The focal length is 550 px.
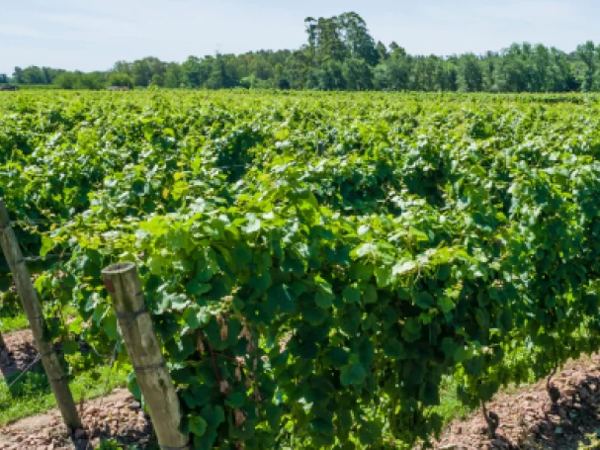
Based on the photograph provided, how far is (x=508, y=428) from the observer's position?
162 inches

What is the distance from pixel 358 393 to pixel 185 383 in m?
0.95

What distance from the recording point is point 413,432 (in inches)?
127

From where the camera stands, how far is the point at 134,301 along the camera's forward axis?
6.31 ft

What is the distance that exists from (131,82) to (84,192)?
75.9 m

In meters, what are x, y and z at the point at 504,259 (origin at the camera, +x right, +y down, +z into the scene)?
(1.33, 0.23, 3.57)

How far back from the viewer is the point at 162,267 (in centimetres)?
222

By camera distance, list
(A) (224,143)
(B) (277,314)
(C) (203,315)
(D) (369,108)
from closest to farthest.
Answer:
(C) (203,315) → (B) (277,314) → (A) (224,143) → (D) (369,108)

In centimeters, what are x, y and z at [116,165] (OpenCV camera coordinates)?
(-211, -68, 622)

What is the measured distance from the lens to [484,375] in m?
3.75

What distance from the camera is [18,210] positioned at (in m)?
5.01

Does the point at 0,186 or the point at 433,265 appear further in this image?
the point at 0,186

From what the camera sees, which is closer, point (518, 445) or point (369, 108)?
point (518, 445)

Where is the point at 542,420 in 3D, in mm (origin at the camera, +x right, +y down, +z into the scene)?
(1855, 1500, 4213)

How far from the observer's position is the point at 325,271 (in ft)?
8.67

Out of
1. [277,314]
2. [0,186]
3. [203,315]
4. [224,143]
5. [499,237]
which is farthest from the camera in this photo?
[224,143]

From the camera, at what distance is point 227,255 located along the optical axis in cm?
222

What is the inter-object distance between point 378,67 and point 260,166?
7343 cm

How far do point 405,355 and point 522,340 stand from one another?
2048 millimetres

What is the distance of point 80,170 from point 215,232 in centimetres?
396

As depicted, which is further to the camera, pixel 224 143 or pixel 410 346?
pixel 224 143

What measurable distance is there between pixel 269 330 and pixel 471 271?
1.07 meters

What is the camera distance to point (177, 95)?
25980 mm
